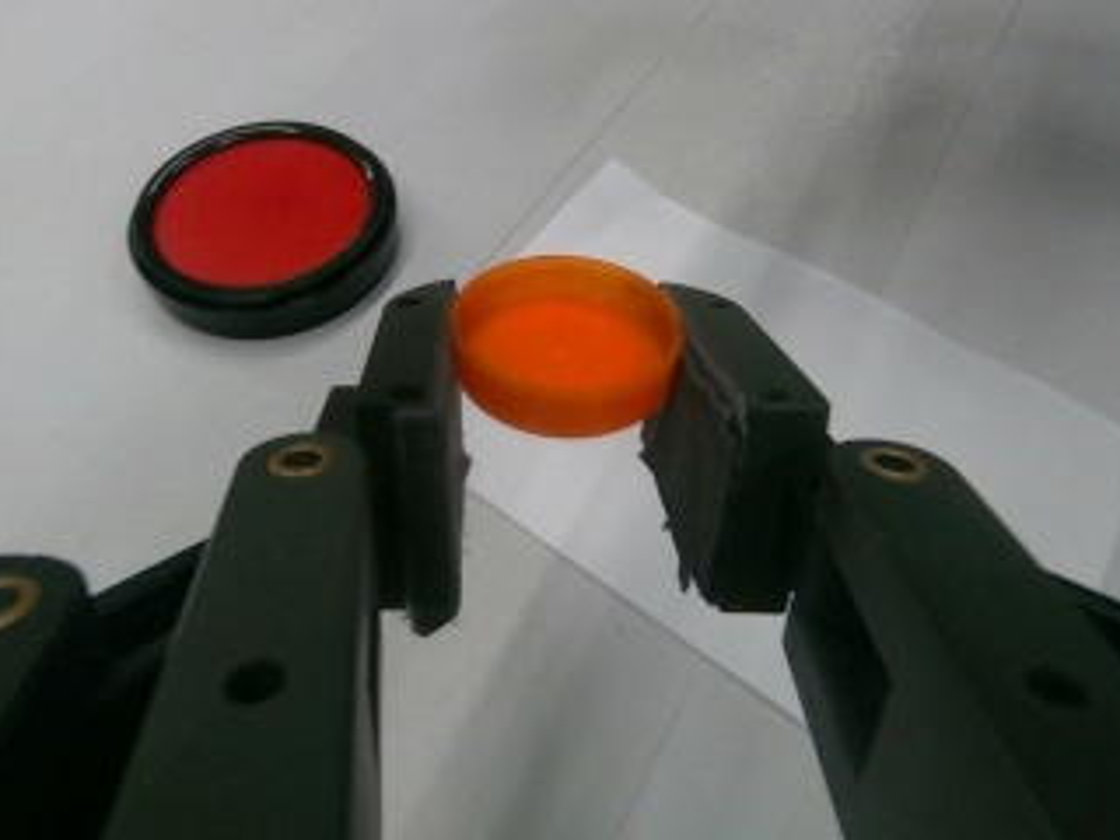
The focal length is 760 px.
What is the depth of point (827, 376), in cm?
18.2
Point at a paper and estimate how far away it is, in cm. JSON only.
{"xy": [918, 393], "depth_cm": 18.0}
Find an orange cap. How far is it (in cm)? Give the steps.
Pixel: (568, 337)
Edges: (456, 346), (680, 346)
Size in the image = 680 - 456 = 224 px
Physical size ≈ 2.5 cm
Depth = focal length · physical size / size in the image = 760 · 2.5 / 224 = 8.5 cm
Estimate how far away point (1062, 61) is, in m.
0.250
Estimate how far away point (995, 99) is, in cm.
23.9
